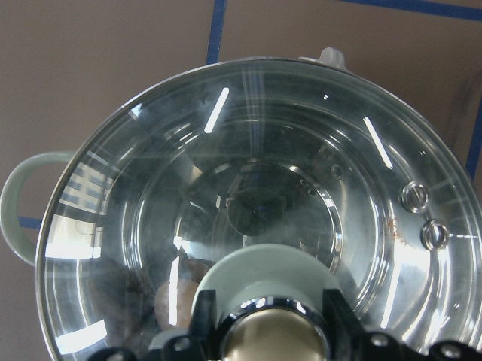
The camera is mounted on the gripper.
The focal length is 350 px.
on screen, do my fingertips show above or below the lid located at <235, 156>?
The fingertips appear below the lid located at <235, 156> in the shot.
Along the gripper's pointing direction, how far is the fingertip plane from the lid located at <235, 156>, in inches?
That'd be 4.4 inches.
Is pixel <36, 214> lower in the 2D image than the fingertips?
No.
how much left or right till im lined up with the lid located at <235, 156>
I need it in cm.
Around 1.8 centimetres left.
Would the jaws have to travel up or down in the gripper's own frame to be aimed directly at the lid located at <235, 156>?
Shift up.
